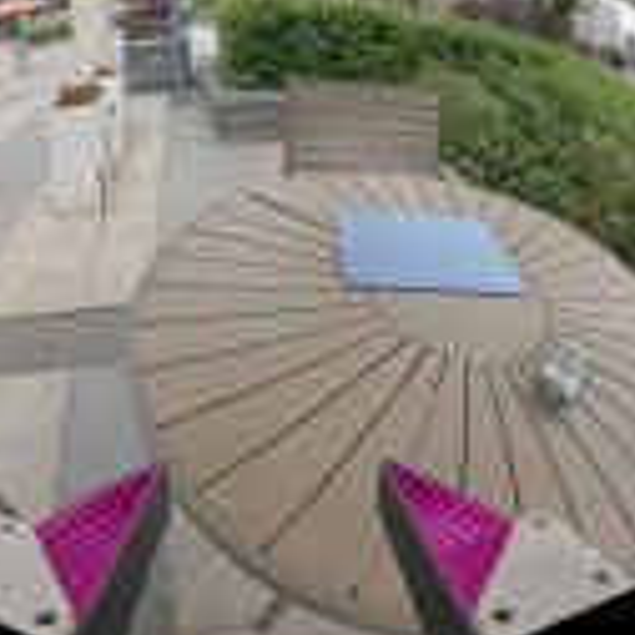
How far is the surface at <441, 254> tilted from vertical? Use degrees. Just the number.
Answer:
89
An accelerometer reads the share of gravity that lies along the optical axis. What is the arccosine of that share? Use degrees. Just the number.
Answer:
51
